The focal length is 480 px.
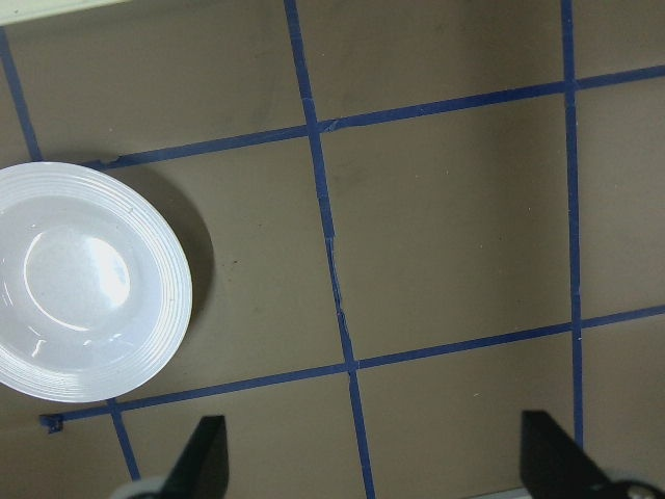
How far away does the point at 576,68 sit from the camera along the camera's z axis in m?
0.436

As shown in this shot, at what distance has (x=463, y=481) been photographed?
54.2 cm

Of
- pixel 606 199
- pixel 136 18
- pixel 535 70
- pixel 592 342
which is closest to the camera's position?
pixel 136 18

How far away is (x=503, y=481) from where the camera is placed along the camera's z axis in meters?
0.546

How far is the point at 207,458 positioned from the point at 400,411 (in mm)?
420

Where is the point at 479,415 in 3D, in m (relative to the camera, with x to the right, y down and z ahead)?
(0.156, 0.179, 0.522)

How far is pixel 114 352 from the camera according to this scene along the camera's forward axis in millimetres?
458

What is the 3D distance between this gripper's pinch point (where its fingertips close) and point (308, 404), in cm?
36.4

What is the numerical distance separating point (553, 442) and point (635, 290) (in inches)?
17.65

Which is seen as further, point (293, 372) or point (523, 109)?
point (293, 372)

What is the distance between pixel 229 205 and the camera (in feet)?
1.475

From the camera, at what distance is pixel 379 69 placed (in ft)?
1.400

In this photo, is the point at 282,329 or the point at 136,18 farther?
the point at 282,329

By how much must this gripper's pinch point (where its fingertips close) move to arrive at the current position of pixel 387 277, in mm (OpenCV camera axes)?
(40, -31, 316)

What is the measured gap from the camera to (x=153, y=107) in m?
0.424

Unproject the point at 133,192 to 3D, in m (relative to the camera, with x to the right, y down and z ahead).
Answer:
(-0.170, -0.048, 0.410)

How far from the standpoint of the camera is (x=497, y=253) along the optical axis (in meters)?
0.476

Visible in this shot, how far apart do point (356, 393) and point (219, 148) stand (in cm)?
28.2

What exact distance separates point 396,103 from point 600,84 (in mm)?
189

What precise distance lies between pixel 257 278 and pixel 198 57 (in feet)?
0.670

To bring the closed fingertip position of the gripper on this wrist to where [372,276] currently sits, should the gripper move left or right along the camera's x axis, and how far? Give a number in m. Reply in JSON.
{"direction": "right", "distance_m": 0.025}

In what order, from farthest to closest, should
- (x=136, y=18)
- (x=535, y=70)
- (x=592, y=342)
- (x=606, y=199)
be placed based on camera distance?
(x=592, y=342) → (x=606, y=199) → (x=535, y=70) → (x=136, y=18)

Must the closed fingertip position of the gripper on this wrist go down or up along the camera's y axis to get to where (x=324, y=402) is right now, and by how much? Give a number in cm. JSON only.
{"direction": "down", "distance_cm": 10.3}

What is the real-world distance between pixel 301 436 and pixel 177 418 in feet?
0.431

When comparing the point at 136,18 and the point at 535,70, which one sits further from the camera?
the point at 535,70

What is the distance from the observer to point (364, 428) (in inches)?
20.39

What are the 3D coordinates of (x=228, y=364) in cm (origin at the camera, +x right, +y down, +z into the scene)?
(-10.8, 11.6, 49.0)
